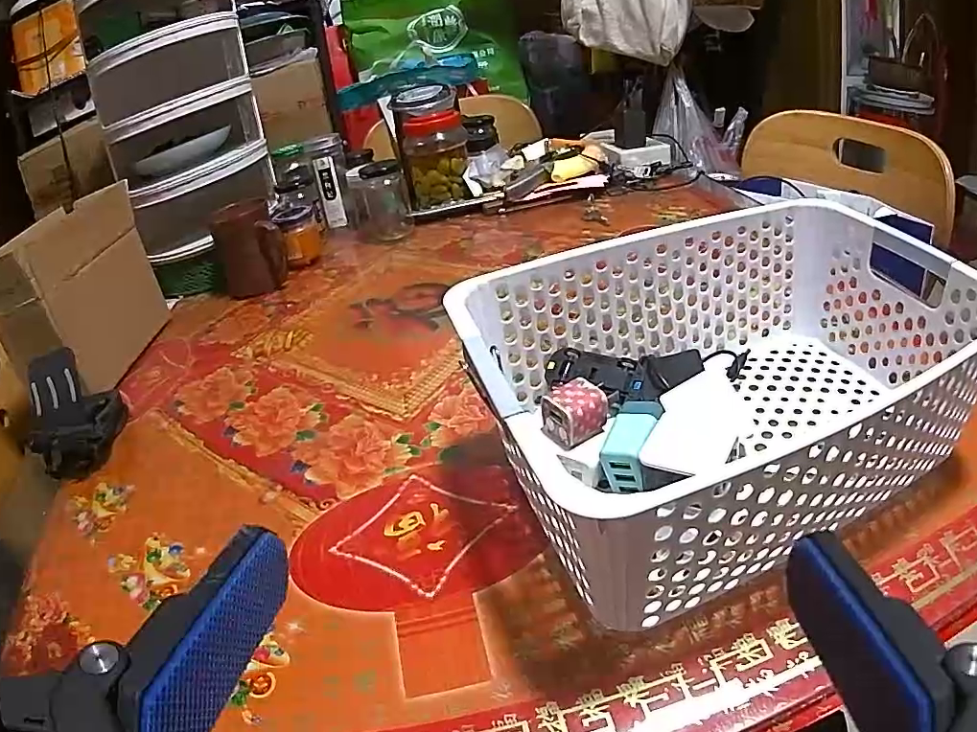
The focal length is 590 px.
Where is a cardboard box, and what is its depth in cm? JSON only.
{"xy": [75, 284], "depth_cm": 53.7}
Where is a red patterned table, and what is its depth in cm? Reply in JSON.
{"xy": [324, 427], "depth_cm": 51.1}
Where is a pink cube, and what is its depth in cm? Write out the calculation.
Position in the image: (573, 416)
Opposite edges: (559, 384), (588, 439)
Span in the image = √((588 - 559)² + (439 - 384)²) = 62 px
Actual span ≈ 4.2 cm
Distance = focal length × actual span / span in the image = 590 × 4.2 / 62 = 40.0 cm
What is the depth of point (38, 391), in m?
0.46
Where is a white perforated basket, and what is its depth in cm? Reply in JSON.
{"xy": [918, 293], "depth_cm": 38.5}
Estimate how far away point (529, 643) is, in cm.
31.8
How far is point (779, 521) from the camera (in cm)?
27.8
